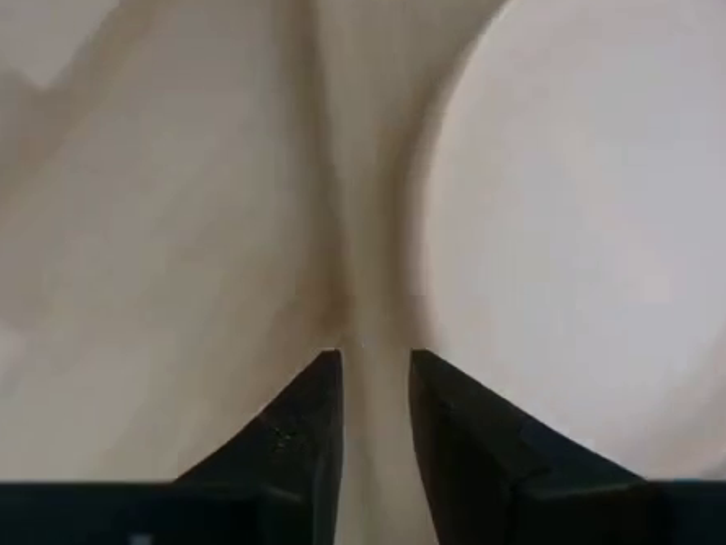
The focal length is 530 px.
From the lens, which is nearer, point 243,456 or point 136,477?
point 243,456

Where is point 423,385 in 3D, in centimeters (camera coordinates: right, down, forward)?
(1.0, 2.0, 9.2)

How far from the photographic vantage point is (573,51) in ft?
0.623

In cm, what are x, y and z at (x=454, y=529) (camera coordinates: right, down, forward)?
(1.4, 3.9, 8.0)

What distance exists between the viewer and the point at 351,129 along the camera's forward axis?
0.218 meters

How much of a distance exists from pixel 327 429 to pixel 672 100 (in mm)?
204

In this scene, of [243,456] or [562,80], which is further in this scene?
[562,80]

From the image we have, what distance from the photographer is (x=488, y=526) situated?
6.7 cm

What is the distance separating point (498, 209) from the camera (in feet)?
0.612

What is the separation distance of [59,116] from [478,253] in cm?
15.9

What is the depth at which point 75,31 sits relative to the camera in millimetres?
186

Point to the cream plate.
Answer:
[628,227]

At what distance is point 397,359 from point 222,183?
0.347 feet

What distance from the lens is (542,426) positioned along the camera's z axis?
0.235 feet

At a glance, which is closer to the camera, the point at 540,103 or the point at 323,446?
the point at 323,446

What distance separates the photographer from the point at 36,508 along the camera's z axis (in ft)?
0.106

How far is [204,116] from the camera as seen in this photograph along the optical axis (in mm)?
201

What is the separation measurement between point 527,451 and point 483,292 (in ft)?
0.404
